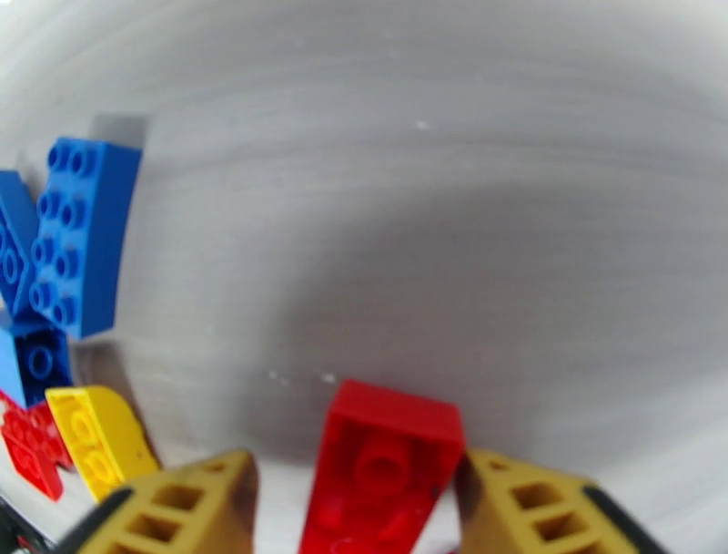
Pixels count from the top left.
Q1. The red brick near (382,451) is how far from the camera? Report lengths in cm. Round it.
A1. 8 cm

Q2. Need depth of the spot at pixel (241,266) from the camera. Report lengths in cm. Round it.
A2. 10 cm

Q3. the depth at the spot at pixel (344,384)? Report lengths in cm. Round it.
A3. 10 cm

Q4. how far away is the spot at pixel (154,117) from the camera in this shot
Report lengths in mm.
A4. 101 mm

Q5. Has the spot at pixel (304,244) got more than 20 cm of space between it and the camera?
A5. No

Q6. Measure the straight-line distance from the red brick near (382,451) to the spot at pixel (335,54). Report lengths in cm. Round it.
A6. 10 cm

